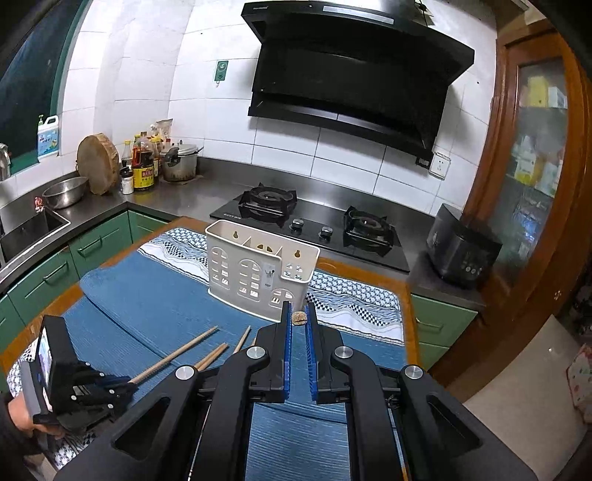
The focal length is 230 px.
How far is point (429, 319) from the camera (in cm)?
69.8
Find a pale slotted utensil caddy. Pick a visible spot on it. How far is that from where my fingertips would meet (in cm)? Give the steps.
Where the fingertips would meet: at (296, 314), depth ≈ 12.9 cm
Pale slotted utensil caddy: at (258, 269), depth ≈ 36.1 cm
Ahead = object depth − fingertip depth = 36.1 − 12.9 = 23.2 cm
Right of the fingertips ≈ -6.0 cm
Down from the fingertips ≈ -0.9 cm
Total distance = √(ahead² + right² + down²) = √(23.2² + (-6.0)² + (-0.9)²) = 24.0 cm
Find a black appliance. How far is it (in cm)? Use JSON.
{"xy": [463, 248], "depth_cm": 62.5}
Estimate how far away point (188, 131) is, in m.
1.119
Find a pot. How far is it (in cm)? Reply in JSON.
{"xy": [180, 162], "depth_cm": 100.5}
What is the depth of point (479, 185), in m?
0.827
